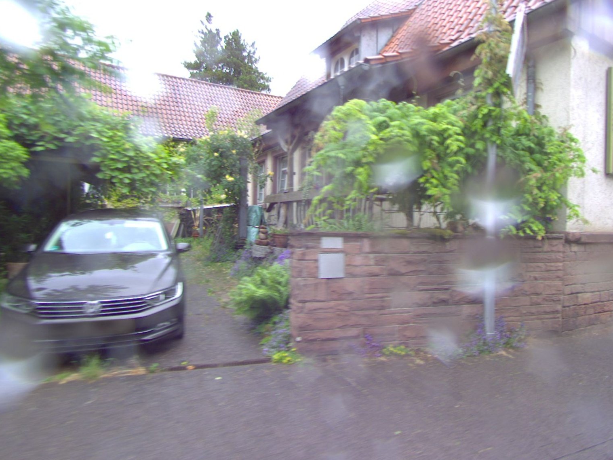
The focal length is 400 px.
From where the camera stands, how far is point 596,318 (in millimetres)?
5815

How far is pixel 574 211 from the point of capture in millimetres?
4756

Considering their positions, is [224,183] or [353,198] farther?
[224,183]

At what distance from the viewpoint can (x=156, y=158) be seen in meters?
7.50

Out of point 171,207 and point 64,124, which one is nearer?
point 64,124

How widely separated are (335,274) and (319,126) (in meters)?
1.55

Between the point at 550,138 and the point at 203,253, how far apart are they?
31.0 ft

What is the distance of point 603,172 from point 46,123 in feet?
28.9

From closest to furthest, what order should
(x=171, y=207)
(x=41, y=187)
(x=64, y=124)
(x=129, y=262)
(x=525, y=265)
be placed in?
(x=525, y=265)
(x=64, y=124)
(x=129, y=262)
(x=41, y=187)
(x=171, y=207)

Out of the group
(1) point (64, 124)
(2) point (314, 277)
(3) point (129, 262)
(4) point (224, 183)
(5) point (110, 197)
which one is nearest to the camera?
(2) point (314, 277)

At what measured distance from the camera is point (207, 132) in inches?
433

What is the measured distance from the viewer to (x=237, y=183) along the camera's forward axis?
11134 mm

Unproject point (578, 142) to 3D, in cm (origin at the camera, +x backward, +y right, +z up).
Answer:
(-538, 371, 115)

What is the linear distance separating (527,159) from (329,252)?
2.61 meters

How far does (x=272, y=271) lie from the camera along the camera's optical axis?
528cm

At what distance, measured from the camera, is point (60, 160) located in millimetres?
8449

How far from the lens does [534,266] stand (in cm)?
517

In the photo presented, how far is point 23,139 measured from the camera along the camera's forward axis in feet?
22.7

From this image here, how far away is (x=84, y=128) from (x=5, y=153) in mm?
1208

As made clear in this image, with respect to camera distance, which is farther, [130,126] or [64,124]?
[130,126]

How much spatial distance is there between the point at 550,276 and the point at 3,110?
8.37 m

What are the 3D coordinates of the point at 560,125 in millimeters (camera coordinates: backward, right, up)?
(-4767, 3072, 1208)

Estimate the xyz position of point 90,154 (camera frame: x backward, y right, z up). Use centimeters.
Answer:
(-652, -350, 118)
